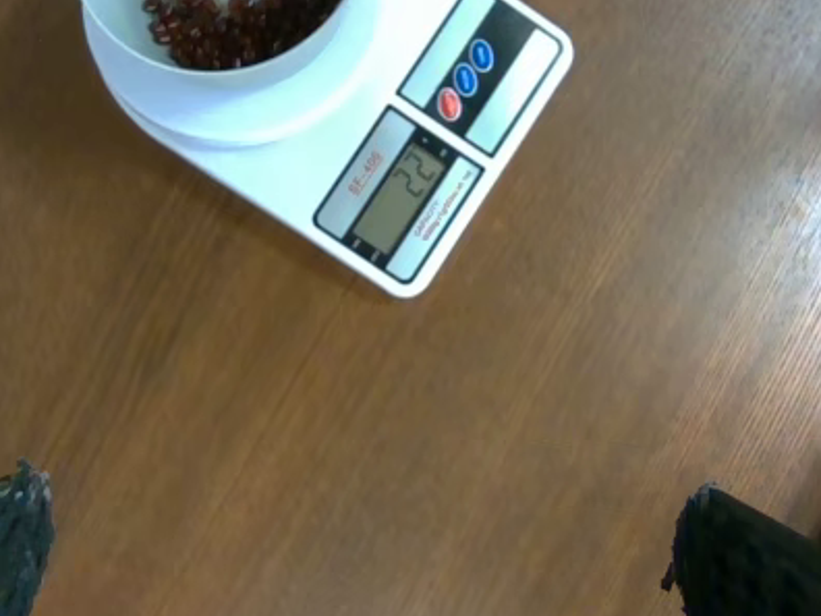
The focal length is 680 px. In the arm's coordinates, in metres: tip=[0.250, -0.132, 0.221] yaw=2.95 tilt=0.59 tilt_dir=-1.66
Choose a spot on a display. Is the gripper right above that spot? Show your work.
Display: at (417, 171)
Going straight down, the gripper lands at: (403, 414)
Error right in the image: about 0.006 m
Error up in the image: about 0.114 m
Image right, in the arm's axes = (cos(yaw), sin(yaw)) = (cos(2.95), sin(2.95)) = (-0.982, 0.190)
Image up, in the arm's axes = (-sin(yaw), cos(yaw)) = (-0.190, -0.982)
Move = error right * image right + error up * image up = 0.006 * (-0.982, 0.190) + 0.114 * (-0.190, -0.982) = (-0.028, -0.111) m
New position = tip + move = (0.250, -0.132) + (-0.028, -0.111) = (0.222, -0.243) m
Distance to move = sqrt((-0.028)^2 + (-0.111)^2) = 0.114 m
Lined up (within 0.02 m)? 0.114 >= 0.02, so no
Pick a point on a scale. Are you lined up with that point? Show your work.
Scale: at (370, 164)
Going straight down, the gripper lands at: (403, 414)
Error right in the image: about -0.016 m
Error up in the image: about 0.116 m
Image right, in the arm's axes = (cos(yaw), sin(yaw)) = (cos(2.95), sin(2.95)) = (-0.982, 0.190)
Image up, in the arm's axes = (-sin(yaw), cos(yaw)) = (-0.190, -0.982)
Move = error right * image right + error up * image up = -0.016 * (-0.982, 0.190) + 0.116 * (-0.190, -0.982) = (-0.006, -0.117) m
New position = tip + move = (0.250, -0.132) + (-0.006, -0.117) = (0.244, -0.249) m
Distance to move = sqrt((-0.006)^2 + (-0.117)^2) = 0.117 m
Lined up (within 0.02 m)? 0.117 >= 0.02, so no
